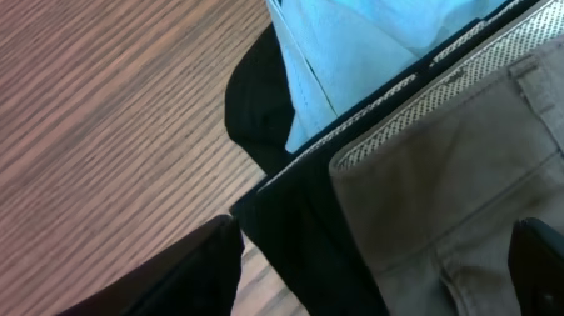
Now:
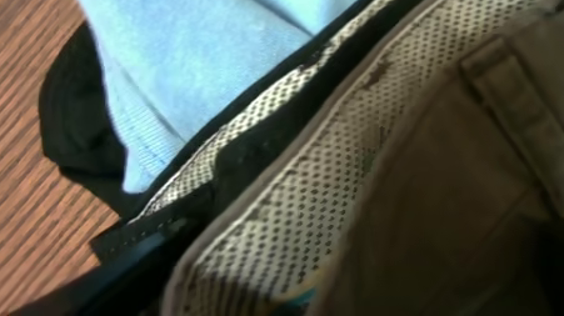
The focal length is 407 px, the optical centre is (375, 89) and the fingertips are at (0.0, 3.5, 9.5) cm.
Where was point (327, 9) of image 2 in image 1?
[431, 40]
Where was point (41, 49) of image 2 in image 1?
[217, 56]
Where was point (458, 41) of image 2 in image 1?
[507, 61]
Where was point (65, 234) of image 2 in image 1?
[221, 186]
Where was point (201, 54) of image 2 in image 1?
[360, 61]
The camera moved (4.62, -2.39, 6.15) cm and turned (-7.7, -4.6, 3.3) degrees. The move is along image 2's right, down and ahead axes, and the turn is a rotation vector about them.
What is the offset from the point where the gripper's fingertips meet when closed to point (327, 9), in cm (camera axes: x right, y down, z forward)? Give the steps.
In image 1: (431, 40)
Lens distortion: small
With the camera's turn undone = (431, 40) rotated by (7.7, 4.6, -3.3) degrees = (462, -22)
Parallax in x = 462 - 327 = 135 px
Pixels from centre = 462 - 375 = 87 px
Depth = (focal length × move right - pixels from centre × move ahead) / parallax = (407 × 4.62 - 87 × 6.15) / 135 = (1880.34 - 535.05) / 135 = 1345.29 / 135 = 10.0 cm
Right of the camera = (x - centre x) × depth / focal length = (327 - 375) × 10.0 / 407 = -1.2 cm
Down from the camera = (y - centre y) × depth / focal length = (9 - 89) × 10.0 / 407 = -2.0 cm
From the fingertips = (right, down, depth) - fingertips = (-1.2, -2.0, 10.0) - (0.0, 3.5, 9.5) = (-1.2, -5.5, 0.5) cm
Between the fingers? no
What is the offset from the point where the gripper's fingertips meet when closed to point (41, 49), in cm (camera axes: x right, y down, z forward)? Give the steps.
In image 1: (217, 56)
Lens distortion: small
With the camera's turn undone = (217, 56) rotated by (7.7, 4.6, -3.3) degrees = (248, 10)
Parallax in x = 248 - 41 = 207 px
Pixels from centre = 248 - 375 = -127 px
Depth = (focal length × move right - pixels from centre × move ahead) / parallax = (407 × 4.62 - (-127) × 6.15) / 207 = (1880.34 - (-781.05)) / 207 = 2661.39 / 207 = 12.9 cm
Right of the camera = (x - centre x) × depth / focal length = (41 - 375) × 12.9 / 407 = -10.6 cm
Down from the camera = (y - centre y) × depth / focal length = (49 - 89) × 12.9 / 407 = -1.3 cm
From the fingertips = (right, down, depth) - fingertips = (-10.6, -1.3, 12.9) - (0.0, 3.5, 9.5) = (-10.6, -4.8, 3.4) cm
Between the fingers? no
